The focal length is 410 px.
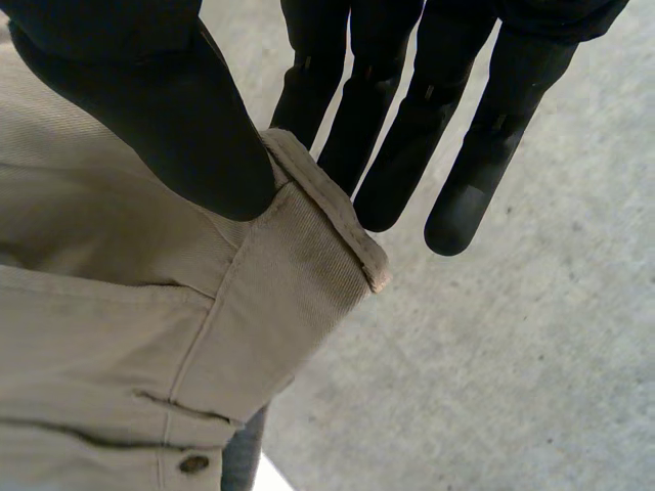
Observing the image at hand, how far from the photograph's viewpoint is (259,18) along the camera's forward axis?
0.742 meters

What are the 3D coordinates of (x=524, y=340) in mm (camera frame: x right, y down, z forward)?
(329, 161, 657)

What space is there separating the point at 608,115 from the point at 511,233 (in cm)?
24.8

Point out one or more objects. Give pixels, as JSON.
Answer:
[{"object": "shorts", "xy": [307, 266]}]

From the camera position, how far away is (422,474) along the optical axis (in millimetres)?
671

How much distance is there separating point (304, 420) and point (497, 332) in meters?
0.362

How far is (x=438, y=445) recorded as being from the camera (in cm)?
67.0

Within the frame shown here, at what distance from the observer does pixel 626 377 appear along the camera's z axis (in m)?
0.633

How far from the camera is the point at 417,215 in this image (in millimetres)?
689

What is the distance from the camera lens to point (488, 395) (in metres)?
0.661

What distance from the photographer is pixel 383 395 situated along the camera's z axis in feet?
2.249

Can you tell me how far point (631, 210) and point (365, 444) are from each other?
583 mm

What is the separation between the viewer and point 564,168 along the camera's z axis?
2.162ft

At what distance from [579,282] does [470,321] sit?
18.5 centimetres

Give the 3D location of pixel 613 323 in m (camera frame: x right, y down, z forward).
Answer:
(0.464, 0.131, 0.639)
